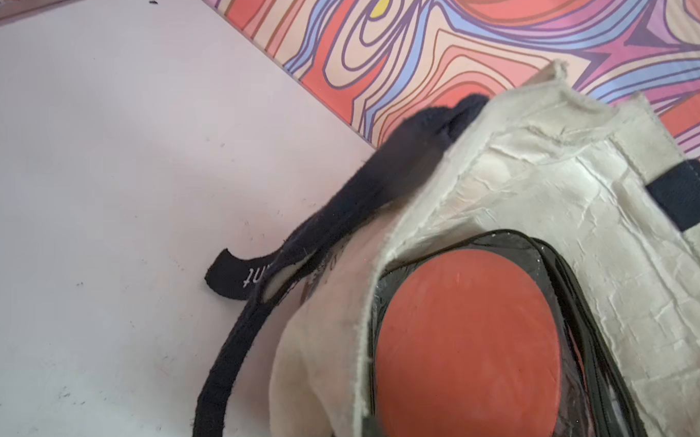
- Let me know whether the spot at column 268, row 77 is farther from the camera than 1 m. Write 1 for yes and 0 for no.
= 0
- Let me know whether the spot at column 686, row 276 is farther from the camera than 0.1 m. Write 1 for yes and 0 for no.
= 1
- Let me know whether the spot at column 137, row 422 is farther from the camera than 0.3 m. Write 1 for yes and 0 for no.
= 0
